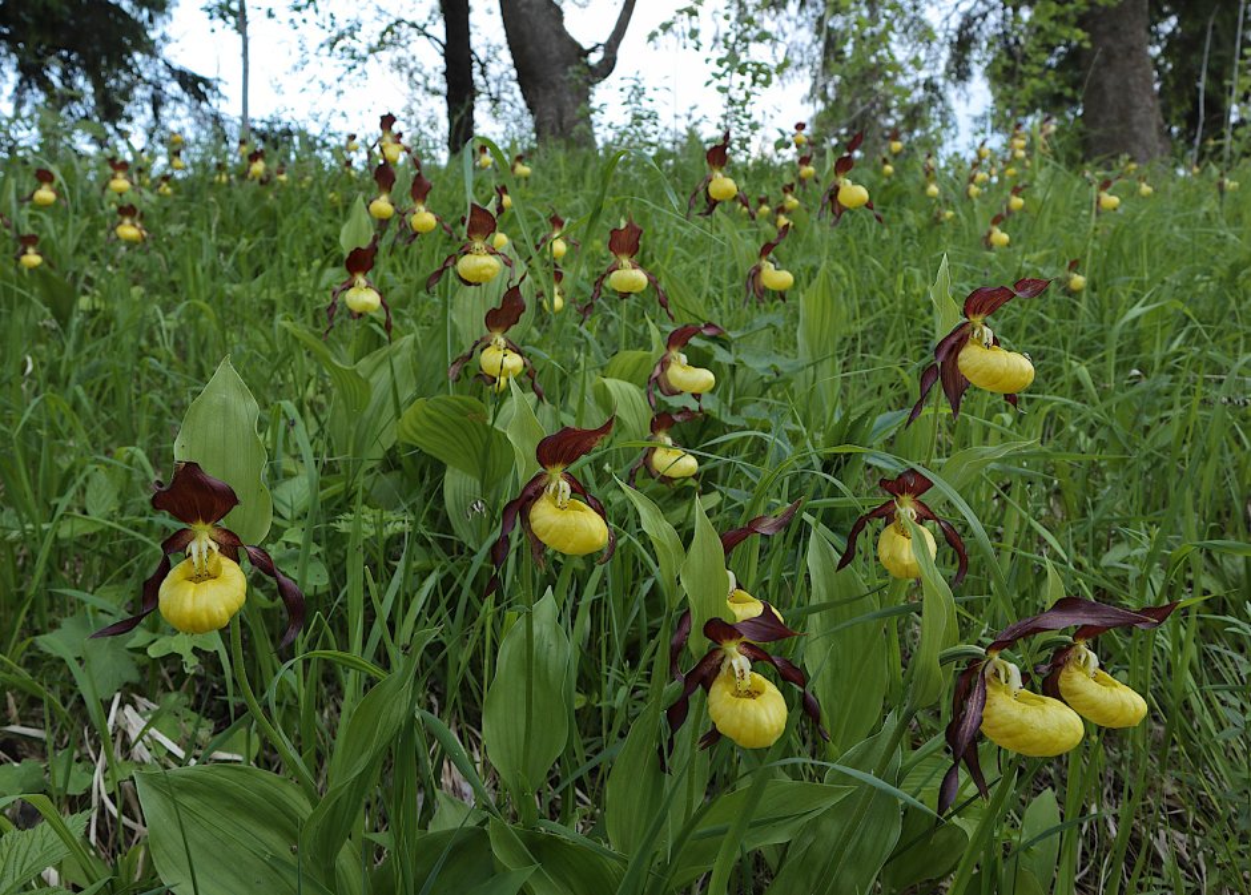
Input: the yellow slipper-shaped pouch at pixel [1028, 718], width
Give it in inches.
Output: My estimate is 0.8 inches.
Input: how long is the thing, the yellow slipper-shaped pouch at pixel [1028, 718]
Give it in inches.
Output: around 1.3 inches
Input: What is the distance between the camera and the yellow slipper-shaped pouch at pixel [1028, 718], in inches?
Output: It's about 14.9 inches away.
Input: camera to the dark red sepal at pixel [1079, 617] distance pls
Give it in inches.
Output: Depth: 14.5 inches.
Input: Work out how far the yellow lady's slipper orchid at pixel [205, 563] is from the broad green leaf at pixel [361, 757]. Give it in inches.
Output: 3.3 inches or so.
Input: Length of the dark red sepal at pixel [1079, 617] (longest side), in inches?
Output: 2.2 inches end to end.
Input: Is the breadth of the yellow lady's slipper orchid at pixel [205, 563] smaller than 4.6 inches?
Output: Yes
